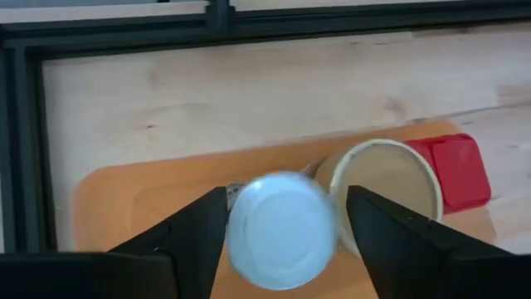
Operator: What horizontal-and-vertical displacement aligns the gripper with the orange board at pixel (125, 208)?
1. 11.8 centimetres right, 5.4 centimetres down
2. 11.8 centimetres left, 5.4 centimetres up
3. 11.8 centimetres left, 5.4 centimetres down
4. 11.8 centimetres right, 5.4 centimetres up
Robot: 3.
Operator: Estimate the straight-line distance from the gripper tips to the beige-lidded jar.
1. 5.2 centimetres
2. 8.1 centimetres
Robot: 1.
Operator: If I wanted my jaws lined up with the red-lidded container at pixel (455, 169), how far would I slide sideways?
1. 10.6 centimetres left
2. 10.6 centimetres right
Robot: 2.
